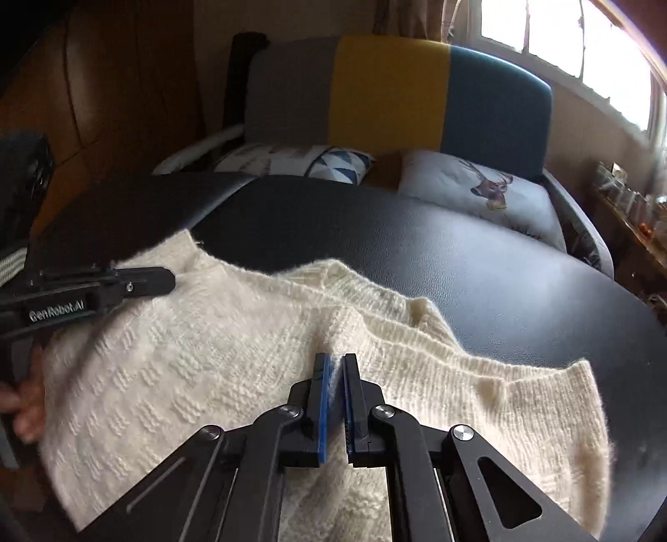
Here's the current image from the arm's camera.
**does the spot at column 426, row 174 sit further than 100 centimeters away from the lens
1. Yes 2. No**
2

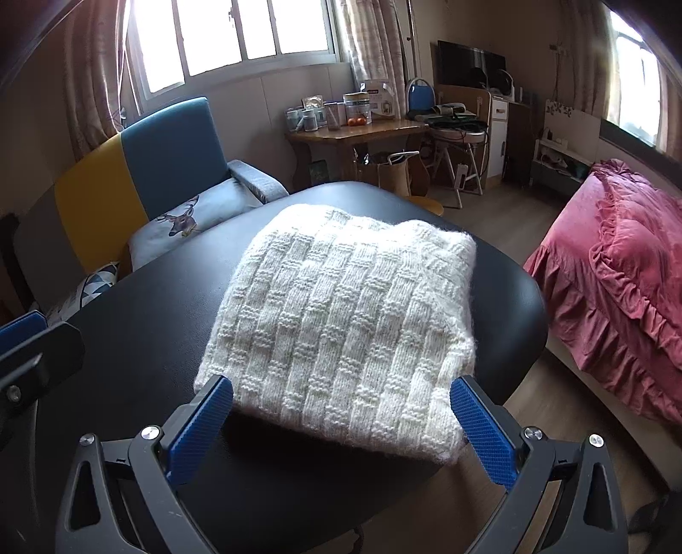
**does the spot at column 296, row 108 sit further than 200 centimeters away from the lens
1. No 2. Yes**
1

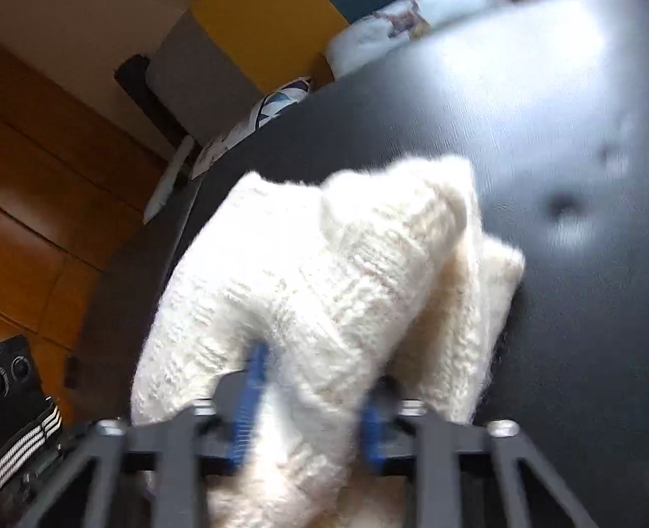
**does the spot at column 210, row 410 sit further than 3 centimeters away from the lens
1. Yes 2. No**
1

